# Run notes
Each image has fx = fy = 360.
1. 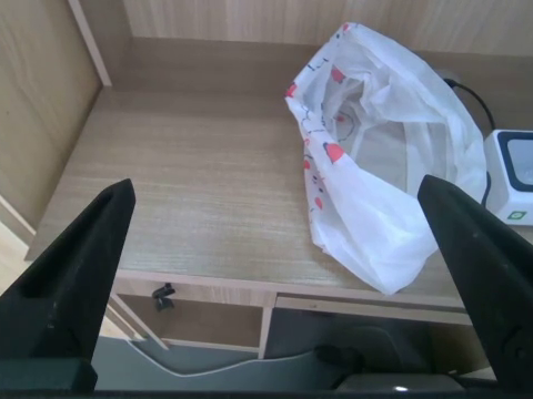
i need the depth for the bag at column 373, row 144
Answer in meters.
approximately 0.572 metres

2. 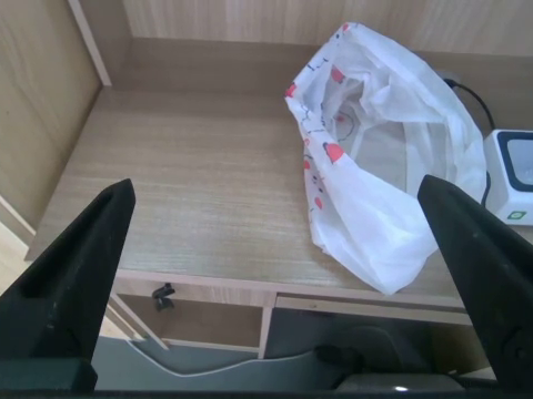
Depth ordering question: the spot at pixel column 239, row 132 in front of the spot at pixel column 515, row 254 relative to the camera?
no

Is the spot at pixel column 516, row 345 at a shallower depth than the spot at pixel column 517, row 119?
yes

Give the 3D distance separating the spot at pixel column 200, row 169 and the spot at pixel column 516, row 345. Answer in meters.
approximately 0.477 metres

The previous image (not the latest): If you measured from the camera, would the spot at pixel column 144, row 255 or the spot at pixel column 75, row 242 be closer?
the spot at pixel column 75, row 242

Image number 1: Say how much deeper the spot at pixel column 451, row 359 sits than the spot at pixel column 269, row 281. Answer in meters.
approximately 0.549 metres

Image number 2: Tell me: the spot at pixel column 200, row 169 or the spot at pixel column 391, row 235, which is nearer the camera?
the spot at pixel column 391, row 235

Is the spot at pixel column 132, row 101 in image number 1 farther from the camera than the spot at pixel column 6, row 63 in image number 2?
yes

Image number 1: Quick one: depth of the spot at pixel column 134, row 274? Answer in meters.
approximately 0.442 metres

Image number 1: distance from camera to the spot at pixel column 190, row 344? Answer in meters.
approximately 0.986 metres

